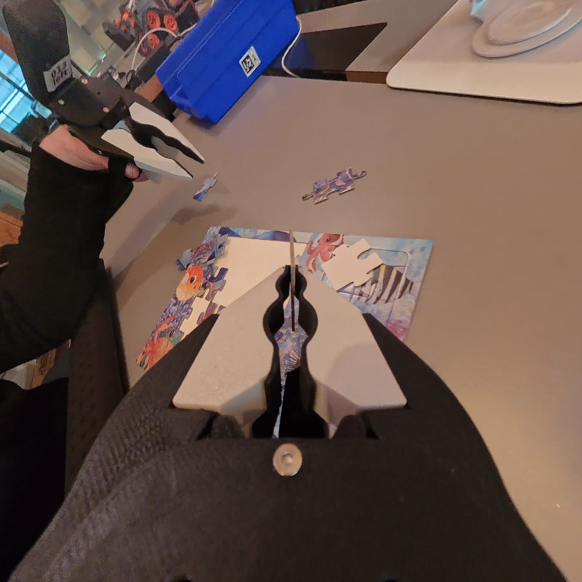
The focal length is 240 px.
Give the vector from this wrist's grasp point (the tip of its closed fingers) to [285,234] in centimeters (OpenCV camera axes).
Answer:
(-0.7, -5.2, 13.5)

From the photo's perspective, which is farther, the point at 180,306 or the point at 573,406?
the point at 180,306

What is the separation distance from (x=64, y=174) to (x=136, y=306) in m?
0.20

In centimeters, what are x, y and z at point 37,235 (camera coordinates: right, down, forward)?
(-36.7, -8.0, 35.3)

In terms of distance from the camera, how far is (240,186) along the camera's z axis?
0.38 m

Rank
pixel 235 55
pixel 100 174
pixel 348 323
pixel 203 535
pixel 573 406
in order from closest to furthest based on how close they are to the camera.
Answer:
1. pixel 203 535
2. pixel 348 323
3. pixel 573 406
4. pixel 100 174
5. pixel 235 55

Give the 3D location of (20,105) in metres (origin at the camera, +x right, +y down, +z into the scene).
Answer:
(-4.447, -3.039, 4.010)

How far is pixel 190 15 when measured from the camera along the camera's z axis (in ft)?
2.07

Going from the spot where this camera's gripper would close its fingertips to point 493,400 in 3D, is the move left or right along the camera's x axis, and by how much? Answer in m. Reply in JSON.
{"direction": "right", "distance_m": 0.118}

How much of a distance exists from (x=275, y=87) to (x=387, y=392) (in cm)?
58.0

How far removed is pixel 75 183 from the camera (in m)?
0.35

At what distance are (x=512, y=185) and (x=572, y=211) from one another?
0.04 m

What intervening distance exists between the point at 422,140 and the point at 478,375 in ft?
0.74

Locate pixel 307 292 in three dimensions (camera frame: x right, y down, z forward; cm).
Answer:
(0.7, 0.0, 10.7)

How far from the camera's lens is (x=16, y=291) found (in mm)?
353

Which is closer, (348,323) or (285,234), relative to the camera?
(348,323)

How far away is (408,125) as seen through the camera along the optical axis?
0.26 metres

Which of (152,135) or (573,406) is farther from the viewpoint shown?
(152,135)

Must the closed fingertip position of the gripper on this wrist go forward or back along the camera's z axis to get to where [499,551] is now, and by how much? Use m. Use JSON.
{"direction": "back", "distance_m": 0.114}

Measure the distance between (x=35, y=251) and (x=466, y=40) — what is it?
614 mm

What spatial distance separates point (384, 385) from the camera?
0.225 feet

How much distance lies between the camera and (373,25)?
384 millimetres

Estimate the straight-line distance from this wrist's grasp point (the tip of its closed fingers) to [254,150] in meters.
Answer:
0.34

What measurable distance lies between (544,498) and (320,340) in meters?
0.15

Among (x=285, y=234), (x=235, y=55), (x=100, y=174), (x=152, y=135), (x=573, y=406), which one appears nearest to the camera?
(x=573, y=406)

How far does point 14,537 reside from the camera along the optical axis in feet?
0.77

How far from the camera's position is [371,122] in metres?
0.29
